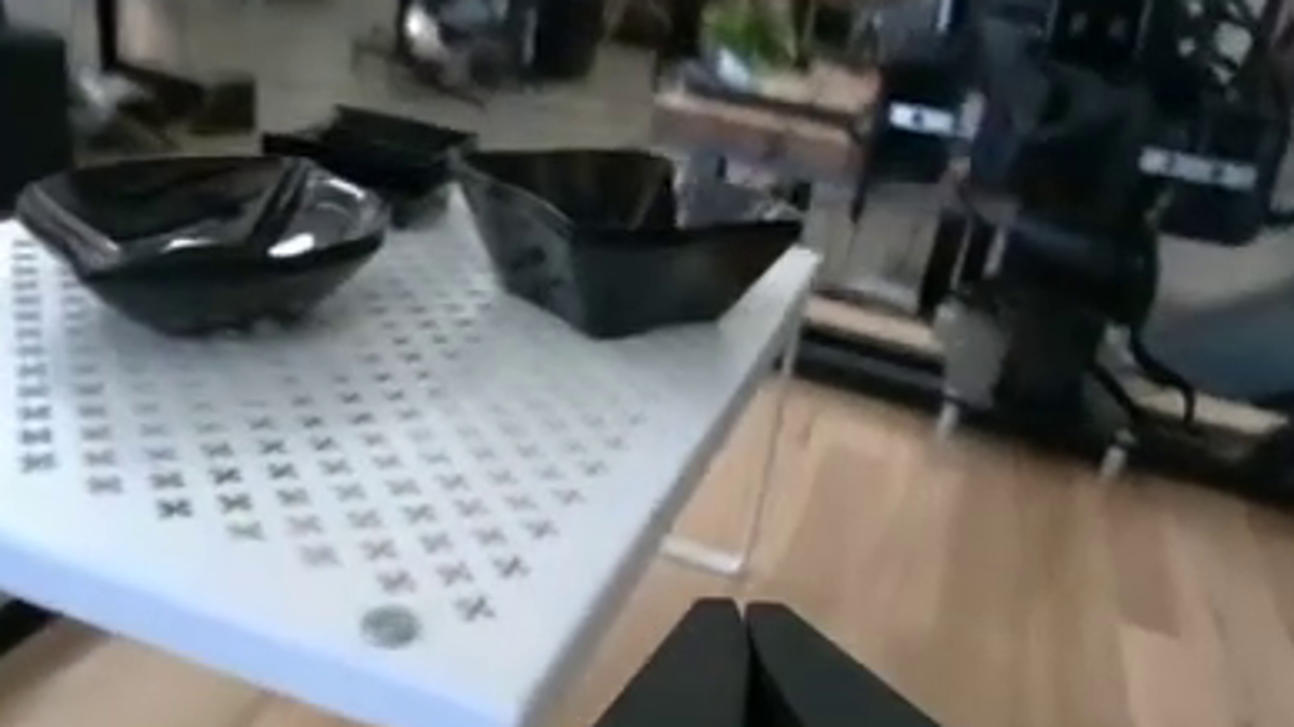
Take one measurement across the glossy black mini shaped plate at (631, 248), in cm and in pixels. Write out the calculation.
Actual size ≈ 9.7 cm
Edge pixels: (485, 245), (792, 245)
Apparent size = 792 − 485 = 307 px
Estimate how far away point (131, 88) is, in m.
3.975
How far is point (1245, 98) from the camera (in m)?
0.502
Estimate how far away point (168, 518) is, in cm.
20.5
